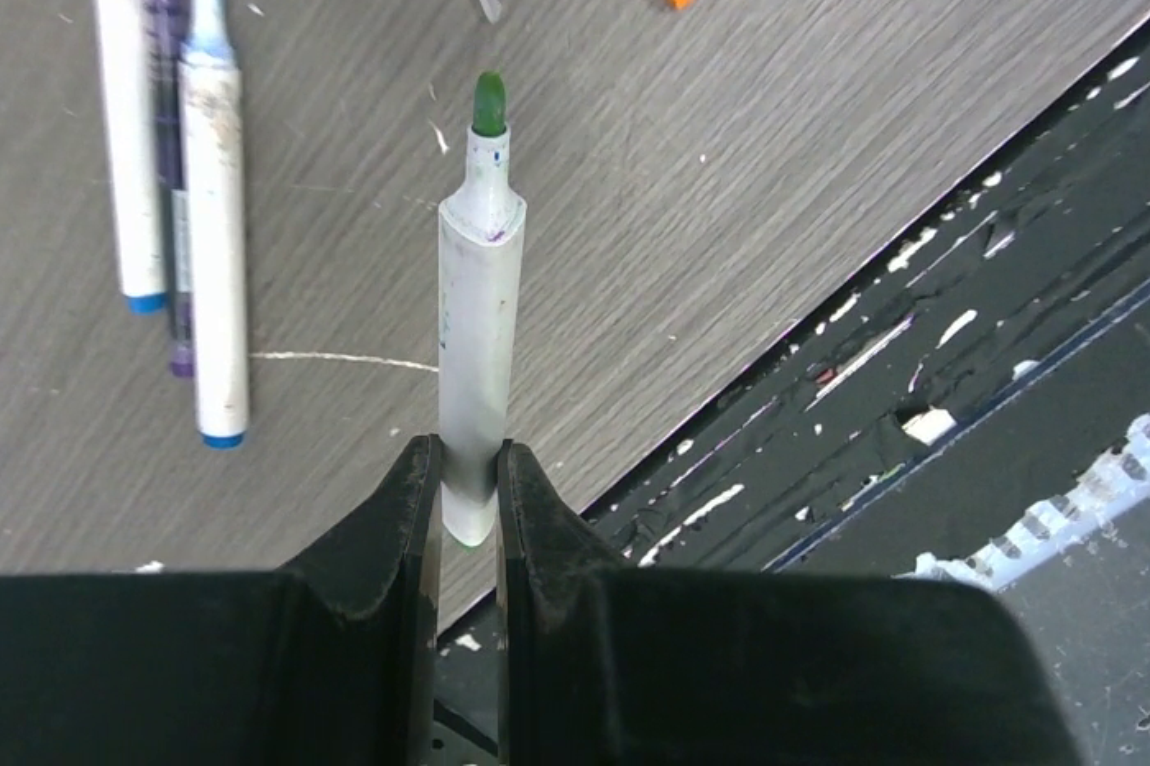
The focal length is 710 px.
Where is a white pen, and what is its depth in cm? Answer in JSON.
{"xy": [209, 74], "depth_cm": 17.7}
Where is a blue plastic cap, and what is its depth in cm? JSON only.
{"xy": [147, 304], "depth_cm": 20.8}
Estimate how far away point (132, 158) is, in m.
0.191
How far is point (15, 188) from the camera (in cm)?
20.4
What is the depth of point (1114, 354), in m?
0.208
